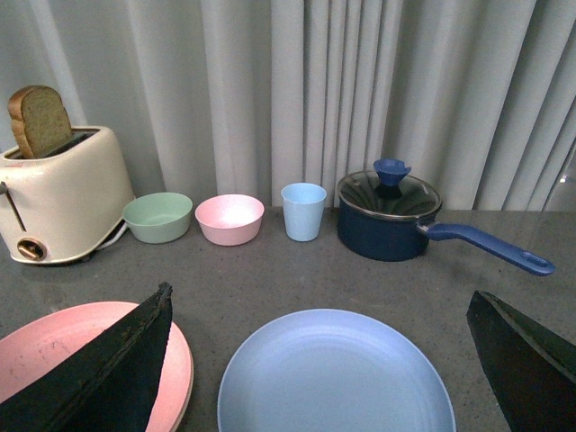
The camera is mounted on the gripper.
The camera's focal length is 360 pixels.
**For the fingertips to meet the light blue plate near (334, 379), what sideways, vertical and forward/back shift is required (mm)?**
right by 41 / down by 271 / forward by 171

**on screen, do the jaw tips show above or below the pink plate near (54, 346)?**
above

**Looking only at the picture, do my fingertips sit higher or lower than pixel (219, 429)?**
higher

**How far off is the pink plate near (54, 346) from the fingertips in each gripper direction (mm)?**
left by 272 / down by 253 / forward by 198

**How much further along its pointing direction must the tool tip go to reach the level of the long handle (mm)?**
298

